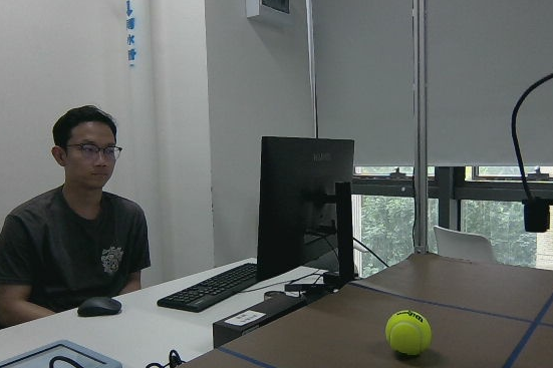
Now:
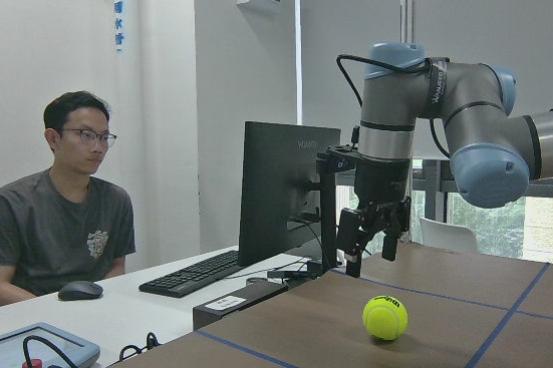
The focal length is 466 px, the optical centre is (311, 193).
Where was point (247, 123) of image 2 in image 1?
[264, 138]
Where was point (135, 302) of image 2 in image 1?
[155, 317]
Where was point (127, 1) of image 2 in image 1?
[140, 17]
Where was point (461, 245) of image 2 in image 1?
[476, 253]
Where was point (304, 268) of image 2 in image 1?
[321, 280]
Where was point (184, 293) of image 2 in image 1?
[202, 307]
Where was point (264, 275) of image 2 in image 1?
[281, 288]
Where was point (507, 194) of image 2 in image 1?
moved
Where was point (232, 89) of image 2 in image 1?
[243, 102]
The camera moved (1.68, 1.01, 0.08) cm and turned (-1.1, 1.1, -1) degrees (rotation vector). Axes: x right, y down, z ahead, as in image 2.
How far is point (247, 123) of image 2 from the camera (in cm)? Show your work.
In image 1: (264, 138)
Lens distortion: small
Without the rotation = (264, 138) rotated by (1.1, -1.1, 1) degrees = (256, 128)
Shift in x = 256 − 247 = 9 px, too small to triangulate
Estimated depth ≈ 96.9 cm
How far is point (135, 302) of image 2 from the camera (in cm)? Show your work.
In image 1: (155, 317)
Lens distortion: small
Without the rotation = (155, 317) rotated by (1.1, -1.1, 1) degrees = (144, 305)
Shift in x = 144 − 135 = 9 px, too small to triangulate
Estimated depth ≈ 115.7 cm
